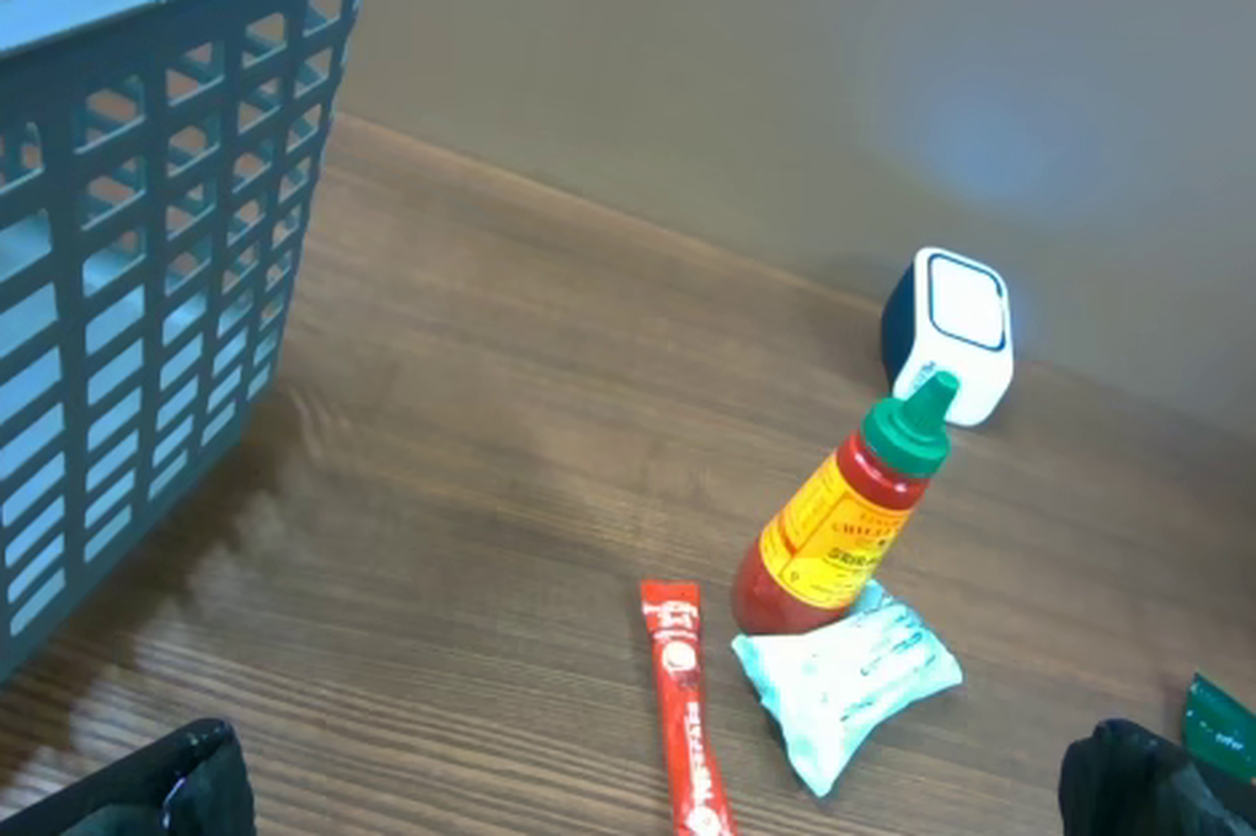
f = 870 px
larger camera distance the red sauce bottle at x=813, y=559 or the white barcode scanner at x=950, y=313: the white barcode scanner
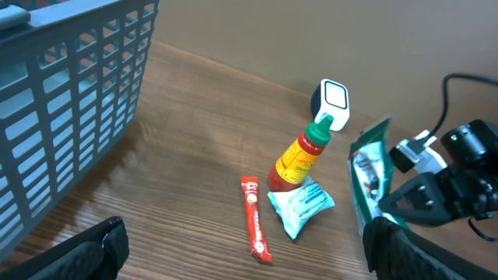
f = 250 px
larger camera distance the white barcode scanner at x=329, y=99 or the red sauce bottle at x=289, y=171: the white barcode scanner
